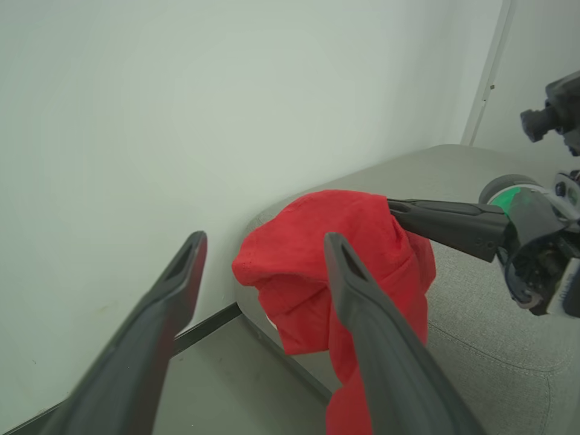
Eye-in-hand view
Operator: Estimate how far from the lens the spot at pixel column 574, row 33 is. In cm, please. Number only.
Robot: 92.9
Operator: Along the optical axis, what's the offset from the spot at pixel column 57, row 77 to the spot at pixel column 429, row 81? In cm, please. Number only.
Robot: 70.6
Operator: camera to the spot at pixel column 373, row 15 distance pls
In cm, please. Number only.
Robot: 69.6
Operator: How far into the scene is the spot at pixel column 547, row 395, counting from the camera? In cm, please. Number only.
Robot: 32.6
Operator: Estimate depth: the spot at pixel column 122, row 152. In cm, please. Number only.
Robot: 41.5
Operator: how far is the spot at pixel column 429, row 81 from the spot at pixel column 188, row 340 in real life
In cm, please. Number only.
Robot: 109.6
